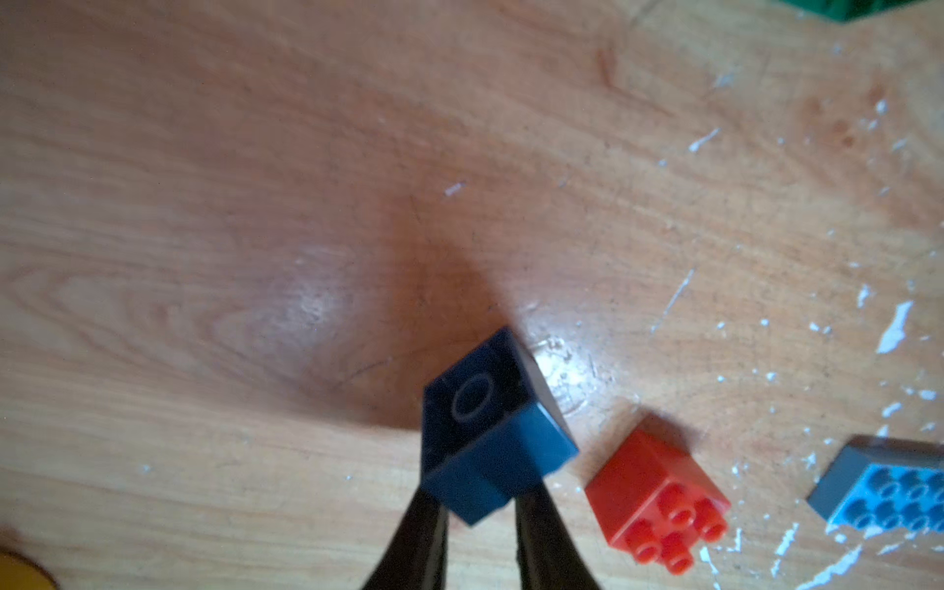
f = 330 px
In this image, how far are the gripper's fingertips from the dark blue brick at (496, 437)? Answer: approx. 0.034m
